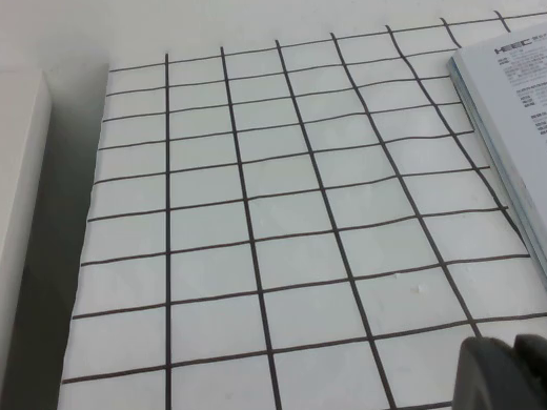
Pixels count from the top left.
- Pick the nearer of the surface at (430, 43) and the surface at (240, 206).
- Looks like the surface at (240, 206).
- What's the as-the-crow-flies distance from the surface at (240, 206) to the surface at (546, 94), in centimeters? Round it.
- Close to 27 cm.
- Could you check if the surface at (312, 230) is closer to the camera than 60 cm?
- yes
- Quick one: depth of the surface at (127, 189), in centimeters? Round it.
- The depth is 46 cm.
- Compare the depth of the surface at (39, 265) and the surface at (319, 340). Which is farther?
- Probably the surface at (39, 265).
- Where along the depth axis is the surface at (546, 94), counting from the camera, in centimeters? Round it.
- Roughly 52 cm.
